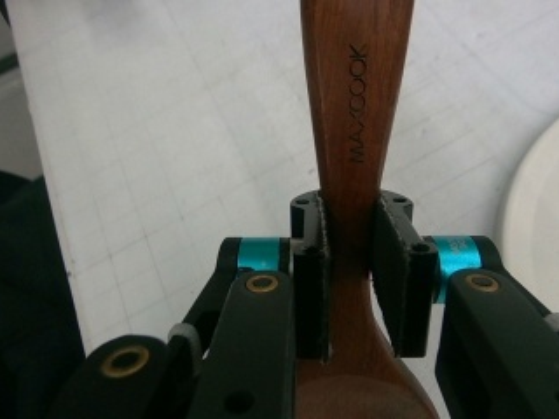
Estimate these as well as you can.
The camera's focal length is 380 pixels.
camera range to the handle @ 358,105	3.0 inches
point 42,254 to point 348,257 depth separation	10.7 inches
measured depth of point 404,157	7.9 inches
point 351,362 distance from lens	3.8 inches
